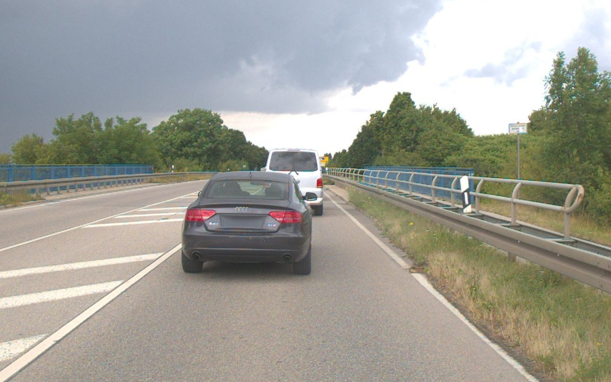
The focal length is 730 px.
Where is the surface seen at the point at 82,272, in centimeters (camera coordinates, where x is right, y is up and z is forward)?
(-314, -109, 1032)

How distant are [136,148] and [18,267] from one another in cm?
4579

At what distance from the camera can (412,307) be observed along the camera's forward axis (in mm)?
8015

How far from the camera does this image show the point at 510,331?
6612 millimetres

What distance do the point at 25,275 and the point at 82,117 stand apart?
4797 centimetres

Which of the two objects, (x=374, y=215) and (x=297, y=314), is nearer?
(x=297, y=314)

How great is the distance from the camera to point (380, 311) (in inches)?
307

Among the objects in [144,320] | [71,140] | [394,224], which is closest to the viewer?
[144,320]

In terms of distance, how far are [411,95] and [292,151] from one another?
44.3 meters

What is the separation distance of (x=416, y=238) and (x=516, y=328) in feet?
18.5

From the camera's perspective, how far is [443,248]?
11.4 meters

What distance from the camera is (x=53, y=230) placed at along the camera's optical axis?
16202mm

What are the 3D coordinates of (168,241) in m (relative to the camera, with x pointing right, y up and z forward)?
(-2.70, -0.95, 14.41)

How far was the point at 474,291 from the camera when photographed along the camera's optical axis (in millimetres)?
8233

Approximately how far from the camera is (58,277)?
9.73 metres

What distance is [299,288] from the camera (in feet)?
29.9

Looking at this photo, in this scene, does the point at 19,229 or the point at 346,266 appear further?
the point at 19,229

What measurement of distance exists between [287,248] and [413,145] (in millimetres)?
51862

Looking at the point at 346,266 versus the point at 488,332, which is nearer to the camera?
the point at 488,332

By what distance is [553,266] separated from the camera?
7716mm

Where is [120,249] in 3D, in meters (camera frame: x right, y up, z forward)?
(-3.29, -0.98, 13.05)

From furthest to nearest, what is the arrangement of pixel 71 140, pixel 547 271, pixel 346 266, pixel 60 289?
pixel 71 140
pixel 346 266
pixel 60 289
pixel 547 271

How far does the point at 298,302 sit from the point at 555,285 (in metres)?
2.80
